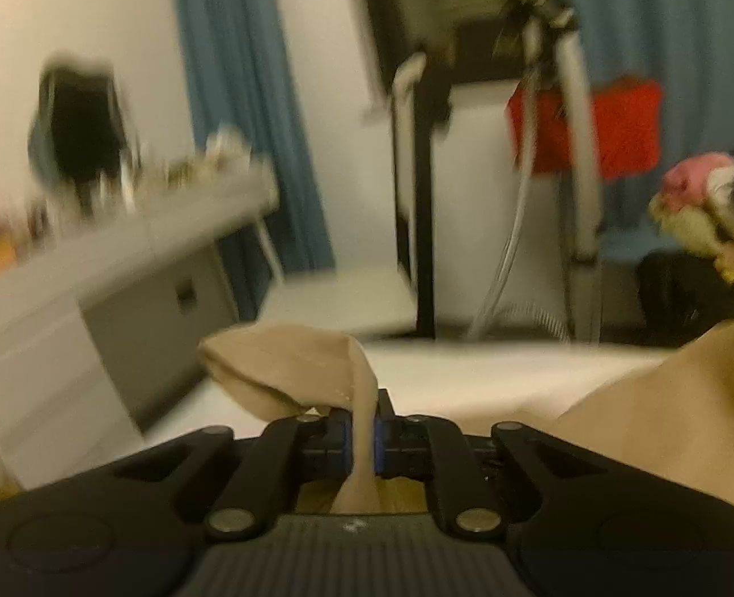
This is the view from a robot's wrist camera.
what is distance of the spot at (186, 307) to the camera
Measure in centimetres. Looks like 155.9 centimetres.
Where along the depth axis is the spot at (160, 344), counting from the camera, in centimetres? 144.3 centimetres.
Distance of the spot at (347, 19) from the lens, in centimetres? Close to 122.8 centimetres.
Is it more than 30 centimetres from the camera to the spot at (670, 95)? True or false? true
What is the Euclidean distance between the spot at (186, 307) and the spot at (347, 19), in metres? Looks like 1.237 metres.
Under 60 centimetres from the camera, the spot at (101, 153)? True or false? false
